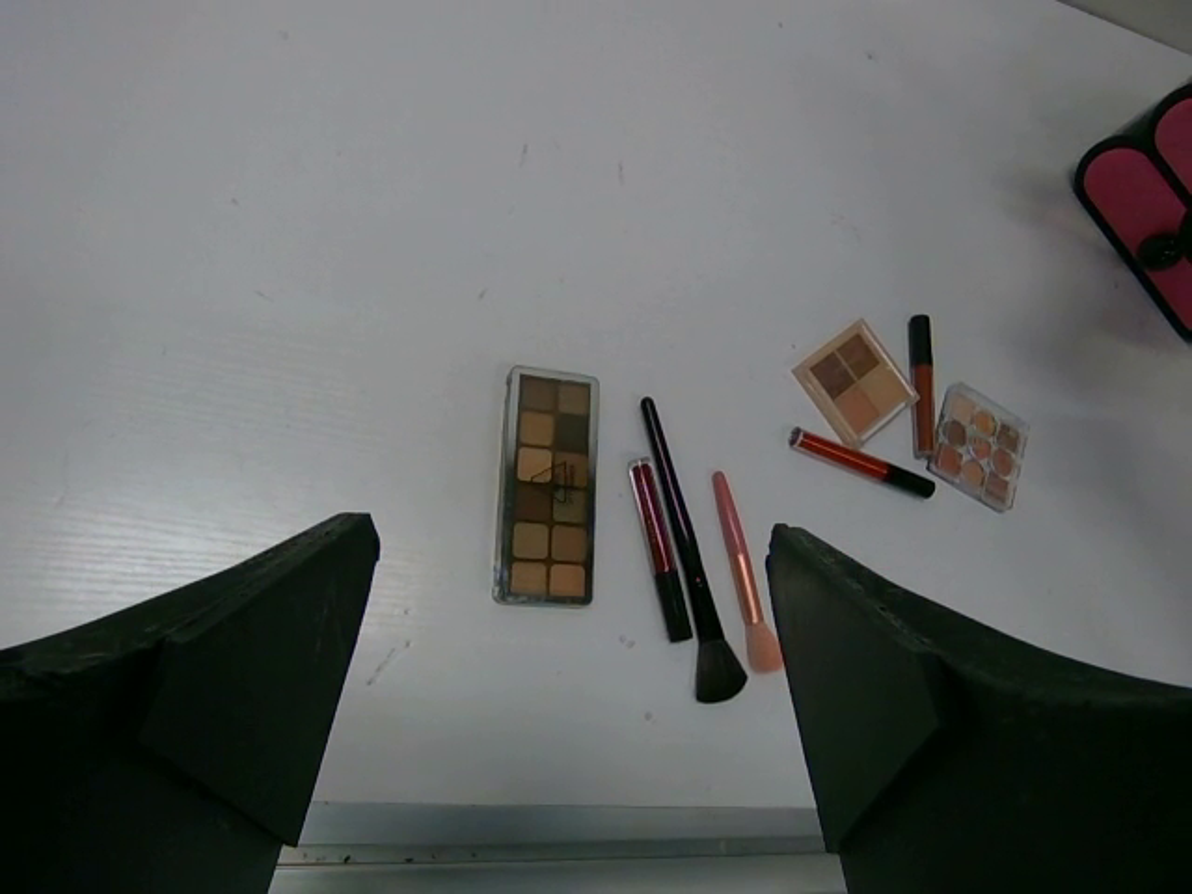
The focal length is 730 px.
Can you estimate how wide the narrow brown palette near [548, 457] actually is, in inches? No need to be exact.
2 in.
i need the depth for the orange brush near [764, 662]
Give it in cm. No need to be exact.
41 cm.
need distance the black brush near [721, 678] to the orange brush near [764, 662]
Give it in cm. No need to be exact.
3 cm.
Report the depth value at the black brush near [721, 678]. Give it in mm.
401 mm.
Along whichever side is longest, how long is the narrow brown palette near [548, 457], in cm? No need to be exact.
13 cm.
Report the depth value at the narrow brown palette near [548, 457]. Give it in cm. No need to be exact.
40 cm.
